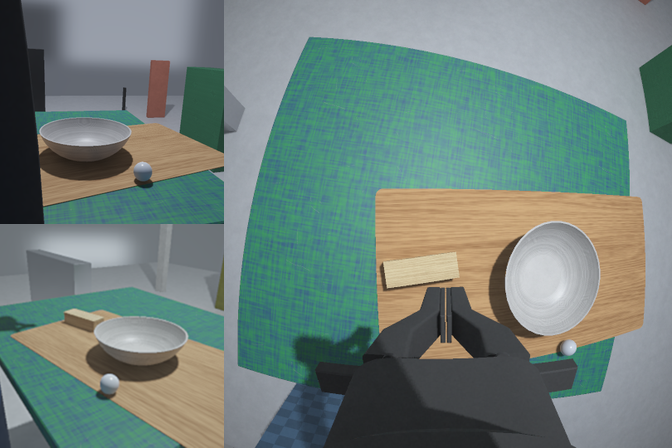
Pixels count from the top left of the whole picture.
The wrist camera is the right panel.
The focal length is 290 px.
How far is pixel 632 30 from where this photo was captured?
159.8 centimetres

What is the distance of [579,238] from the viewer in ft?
1.550

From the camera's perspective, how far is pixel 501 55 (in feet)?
4.221

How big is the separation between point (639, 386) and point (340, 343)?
6.064 feet

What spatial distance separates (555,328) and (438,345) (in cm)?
20.3

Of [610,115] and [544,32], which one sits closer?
[610,115]

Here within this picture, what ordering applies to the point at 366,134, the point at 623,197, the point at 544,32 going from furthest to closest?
1. the point at 544,32
2. the point at 623,197
3. the point at 366,134

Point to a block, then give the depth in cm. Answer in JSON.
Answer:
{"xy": [421, 269], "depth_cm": 42.3}

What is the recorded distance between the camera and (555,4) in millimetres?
1435

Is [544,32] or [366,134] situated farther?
[544,32]

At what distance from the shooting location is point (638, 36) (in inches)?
63.57

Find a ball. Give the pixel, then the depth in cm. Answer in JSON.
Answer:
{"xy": [568, 348], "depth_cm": 46.5}

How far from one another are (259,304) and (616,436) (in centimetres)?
207.2

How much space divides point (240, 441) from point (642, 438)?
251.2 cm

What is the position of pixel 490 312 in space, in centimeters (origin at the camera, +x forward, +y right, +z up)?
(47.1, 7.2, -15.2)

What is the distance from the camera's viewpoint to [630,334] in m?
1.311

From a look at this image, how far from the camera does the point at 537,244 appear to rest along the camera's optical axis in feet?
1.599

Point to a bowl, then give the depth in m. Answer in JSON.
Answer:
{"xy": [553, 278], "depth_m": 0.497}

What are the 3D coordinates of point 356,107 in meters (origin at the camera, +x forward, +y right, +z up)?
(0.456, -0.161, 0.205)

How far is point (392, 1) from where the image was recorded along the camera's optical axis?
1198 millimetres
